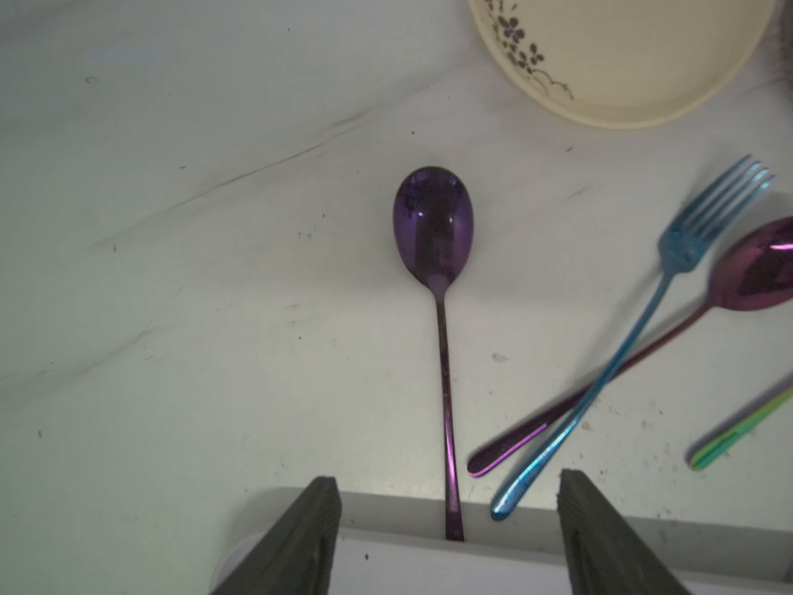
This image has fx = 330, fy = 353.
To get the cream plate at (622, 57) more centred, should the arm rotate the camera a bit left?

No

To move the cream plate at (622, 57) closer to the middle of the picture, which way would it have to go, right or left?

Left

